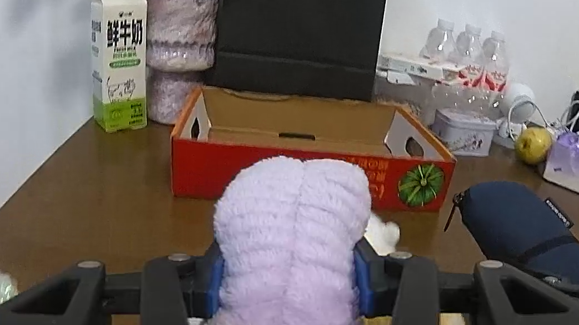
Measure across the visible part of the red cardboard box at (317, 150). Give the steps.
Actual size ≈ 32.2 cm
Edges: (171, 139), (455, 162)
Size in pixels = √((455 - 171)² + (162 - 139)²) = 285 px
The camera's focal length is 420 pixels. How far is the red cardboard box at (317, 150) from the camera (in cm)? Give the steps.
Depth = focal length · actual size / size in pixels = 420 · 32.2 / 285 = 47.5 cm
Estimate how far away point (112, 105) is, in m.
0.591
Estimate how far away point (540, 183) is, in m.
0.608
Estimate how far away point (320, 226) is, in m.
0.123
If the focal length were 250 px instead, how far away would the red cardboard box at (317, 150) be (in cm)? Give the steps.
Depth = focal length · actual size / size in pixels = 250 · 32.2 / 285 = 28.2 cm
